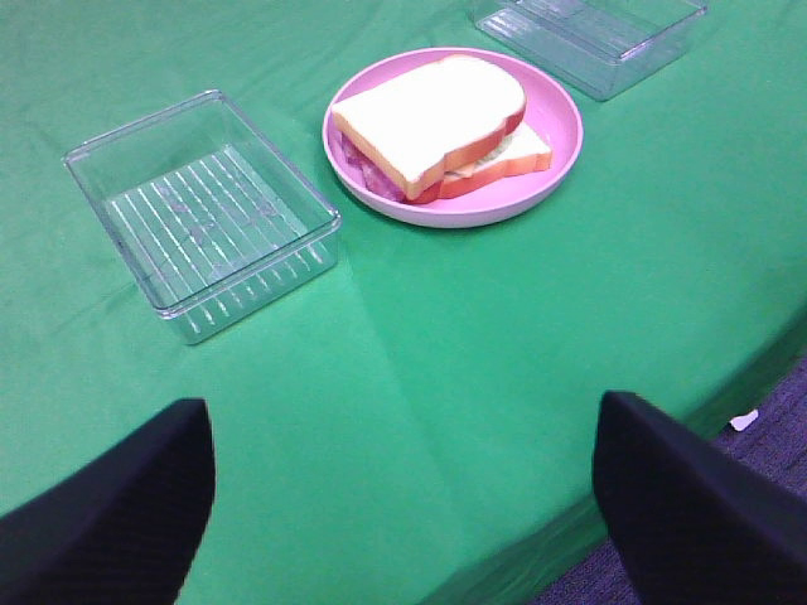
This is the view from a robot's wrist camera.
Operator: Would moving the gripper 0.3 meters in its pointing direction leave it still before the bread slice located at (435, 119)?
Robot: yes
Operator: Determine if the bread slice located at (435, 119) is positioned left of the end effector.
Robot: no
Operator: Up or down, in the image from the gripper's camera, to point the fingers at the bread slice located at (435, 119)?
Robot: up
